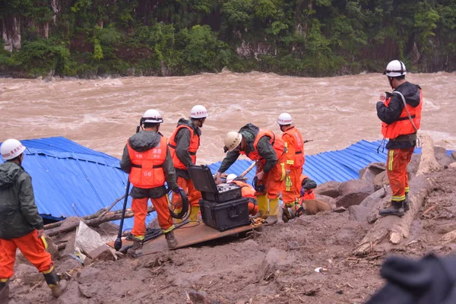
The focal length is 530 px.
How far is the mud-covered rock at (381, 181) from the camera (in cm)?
976.2
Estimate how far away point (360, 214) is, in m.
6.922
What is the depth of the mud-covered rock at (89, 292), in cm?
503.5
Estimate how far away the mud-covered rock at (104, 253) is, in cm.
600.4
